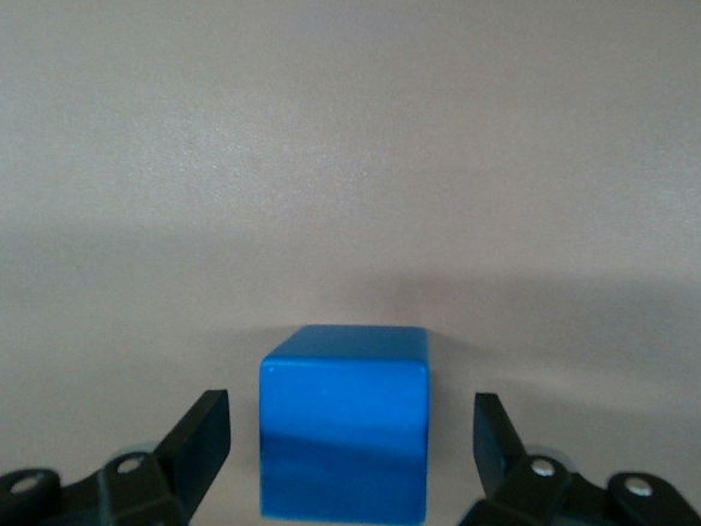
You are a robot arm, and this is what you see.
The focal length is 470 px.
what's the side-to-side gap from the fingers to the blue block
For the blue block: 0.2 centimetres to the left.
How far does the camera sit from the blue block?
The depth is 13.8 centimetres.
